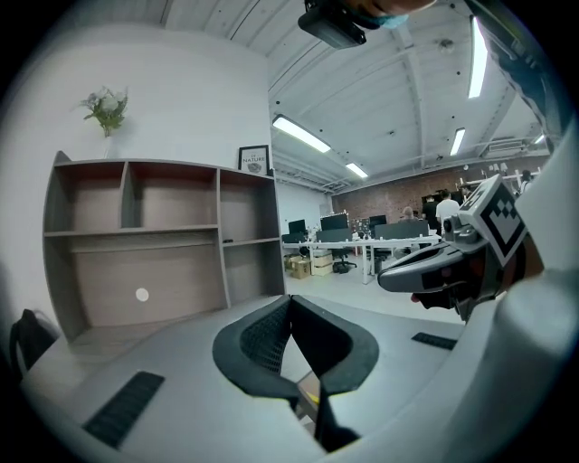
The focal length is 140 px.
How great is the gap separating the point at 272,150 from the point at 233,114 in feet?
7.532

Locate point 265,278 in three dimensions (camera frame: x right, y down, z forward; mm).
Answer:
(-131, 251, 685)

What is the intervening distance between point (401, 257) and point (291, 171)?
11.902ft

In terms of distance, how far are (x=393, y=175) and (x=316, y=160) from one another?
3.136m

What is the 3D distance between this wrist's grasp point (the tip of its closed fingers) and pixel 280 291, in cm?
57.3

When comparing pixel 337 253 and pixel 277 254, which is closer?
pixel 277 254

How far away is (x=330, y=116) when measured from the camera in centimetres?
195.1

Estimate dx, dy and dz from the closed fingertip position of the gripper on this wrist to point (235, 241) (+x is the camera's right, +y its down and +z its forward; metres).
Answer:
(-0.213, -0.009, 0.378)

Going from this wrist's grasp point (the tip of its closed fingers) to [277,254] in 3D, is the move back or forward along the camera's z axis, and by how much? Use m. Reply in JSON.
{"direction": "forward", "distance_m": 0.519}

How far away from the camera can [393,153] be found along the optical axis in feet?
9.839

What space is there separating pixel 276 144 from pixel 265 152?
2.442 meters

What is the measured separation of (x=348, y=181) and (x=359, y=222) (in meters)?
2.881

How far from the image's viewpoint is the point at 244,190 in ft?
2.145

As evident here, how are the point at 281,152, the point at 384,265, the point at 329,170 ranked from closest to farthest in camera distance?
1. the point at 281,152
2. the point at 384,265
3. the point at 329,170

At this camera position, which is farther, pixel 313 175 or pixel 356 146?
pixel 313 175

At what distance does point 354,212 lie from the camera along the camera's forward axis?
5.187 metres

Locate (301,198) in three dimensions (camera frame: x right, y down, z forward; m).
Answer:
(0.390, -1.122, 4.778)

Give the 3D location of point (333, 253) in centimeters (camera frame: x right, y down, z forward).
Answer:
(110.2, 61.3, 342.6)

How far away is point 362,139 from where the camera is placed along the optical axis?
2581 mm

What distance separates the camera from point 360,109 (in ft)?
5.738

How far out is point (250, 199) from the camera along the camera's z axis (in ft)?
2.196

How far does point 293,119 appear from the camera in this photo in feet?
6.461

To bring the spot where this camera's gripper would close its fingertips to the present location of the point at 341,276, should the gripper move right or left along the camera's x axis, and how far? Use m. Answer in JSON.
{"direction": "right", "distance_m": 1.133}

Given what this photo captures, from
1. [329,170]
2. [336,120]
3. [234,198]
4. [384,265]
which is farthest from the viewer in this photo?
[329,170]

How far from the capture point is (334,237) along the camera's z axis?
2724 mm

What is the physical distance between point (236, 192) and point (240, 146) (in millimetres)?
273
